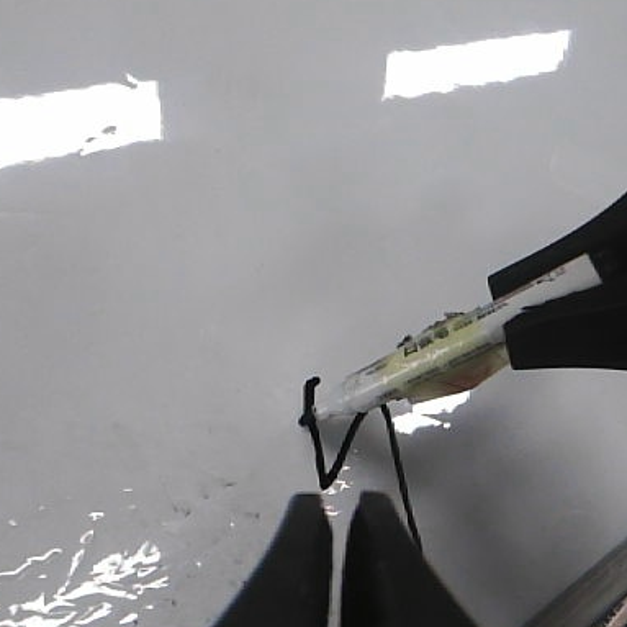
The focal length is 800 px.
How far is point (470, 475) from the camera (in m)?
0.354
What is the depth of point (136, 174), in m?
0.296
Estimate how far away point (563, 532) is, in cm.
37.8
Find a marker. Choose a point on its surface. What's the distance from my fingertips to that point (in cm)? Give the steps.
Where the fingertips would meet: at (340, 552), depth ≈ 11.6 cm
Marker: at (442, 362), depth ≈ 27.9 cm
Ahead = object depth - fingertip depth = 27.9 - 11.6 = 16.3 cm
Right of the fingertips ≈ 3.5 cm
Down from the fingertips ≈ -1.9 cm
Straight-line distance = sqrt(ahead^2 + right^2 + down^2) = sqrt(16.3^2 + 3.5^2 + (-1.9)^2) = 16.8 cm
